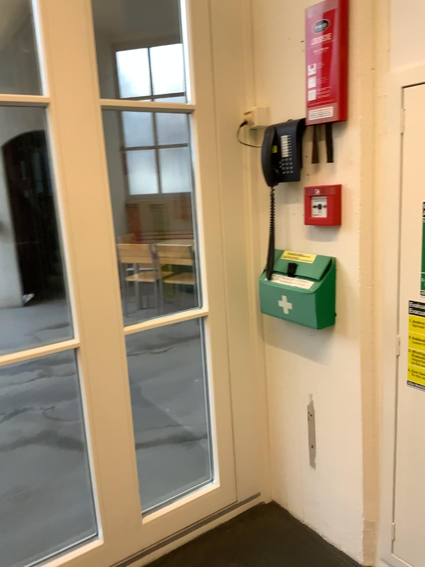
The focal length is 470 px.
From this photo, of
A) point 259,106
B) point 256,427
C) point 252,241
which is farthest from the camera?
point 256,427

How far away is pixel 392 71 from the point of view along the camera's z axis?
1.38m

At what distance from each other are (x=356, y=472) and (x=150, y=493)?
1009 mm

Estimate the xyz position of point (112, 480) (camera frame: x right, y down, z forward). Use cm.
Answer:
(-36, 75, 175)

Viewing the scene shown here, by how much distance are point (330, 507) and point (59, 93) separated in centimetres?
179

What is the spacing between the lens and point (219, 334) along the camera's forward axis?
1948 mm

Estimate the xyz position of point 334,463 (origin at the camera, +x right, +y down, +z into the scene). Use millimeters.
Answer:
(466, 704, 1796)

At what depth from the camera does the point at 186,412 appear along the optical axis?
287cm

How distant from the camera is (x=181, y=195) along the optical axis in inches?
90.5

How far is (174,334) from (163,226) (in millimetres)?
662

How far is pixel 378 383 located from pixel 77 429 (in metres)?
1.98

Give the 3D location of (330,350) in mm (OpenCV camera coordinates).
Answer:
(427, 263, 1710)

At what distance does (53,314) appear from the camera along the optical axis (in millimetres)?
4188

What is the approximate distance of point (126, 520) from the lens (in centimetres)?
180

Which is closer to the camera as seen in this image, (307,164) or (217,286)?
(307,164)

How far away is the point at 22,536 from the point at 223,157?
5.85ft

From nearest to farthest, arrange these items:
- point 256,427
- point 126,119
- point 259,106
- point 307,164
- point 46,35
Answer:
point 46,35 < point 307,164 < point 259,106 < point 256,427 < point 126,119

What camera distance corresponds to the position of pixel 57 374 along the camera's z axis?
149 inches

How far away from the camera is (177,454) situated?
8.50 feet

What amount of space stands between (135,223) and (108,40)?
1.19 m

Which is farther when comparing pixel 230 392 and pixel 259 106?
pixel 230 392

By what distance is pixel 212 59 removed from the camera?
174 cm

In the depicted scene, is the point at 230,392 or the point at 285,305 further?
the point at 230,392
